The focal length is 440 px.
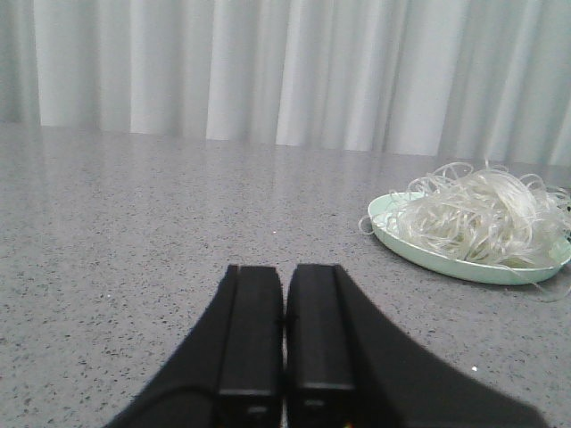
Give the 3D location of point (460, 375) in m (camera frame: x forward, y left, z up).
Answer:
(0.069, -0.027, -0.029)

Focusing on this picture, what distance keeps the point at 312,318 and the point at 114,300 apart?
237 mm

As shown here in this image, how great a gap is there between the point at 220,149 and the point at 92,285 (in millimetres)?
441

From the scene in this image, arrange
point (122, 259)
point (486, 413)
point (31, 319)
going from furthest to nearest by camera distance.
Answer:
1. point (122, 259)
2. point (31, 319)
3. point (486, 413)

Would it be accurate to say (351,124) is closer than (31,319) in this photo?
No

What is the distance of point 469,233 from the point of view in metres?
0.35

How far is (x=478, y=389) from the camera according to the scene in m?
0.07

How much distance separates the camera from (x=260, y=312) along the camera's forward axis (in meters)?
0.09

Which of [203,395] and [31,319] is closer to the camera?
[203,395]

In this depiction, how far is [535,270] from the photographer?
1.128 ft

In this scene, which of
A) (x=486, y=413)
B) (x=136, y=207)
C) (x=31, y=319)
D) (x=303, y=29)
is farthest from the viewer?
(x=303, y=29)

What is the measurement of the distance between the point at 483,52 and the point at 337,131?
11.29 inches

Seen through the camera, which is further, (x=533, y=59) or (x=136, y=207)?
(x=533, y=59)

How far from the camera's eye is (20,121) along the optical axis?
78.6 centimetres

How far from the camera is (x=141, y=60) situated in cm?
73.8

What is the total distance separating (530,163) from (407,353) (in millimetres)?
882

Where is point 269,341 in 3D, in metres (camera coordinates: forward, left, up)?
(0.083, 0.003, -0.028)

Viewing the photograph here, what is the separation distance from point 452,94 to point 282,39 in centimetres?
32.1

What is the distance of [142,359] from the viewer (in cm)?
24.2

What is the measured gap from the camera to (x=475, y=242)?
350 millimetres

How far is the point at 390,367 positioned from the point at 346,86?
75.7 cm

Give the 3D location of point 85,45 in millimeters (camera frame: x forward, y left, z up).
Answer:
(747, 340, 251)

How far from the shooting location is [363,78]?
0.77 m
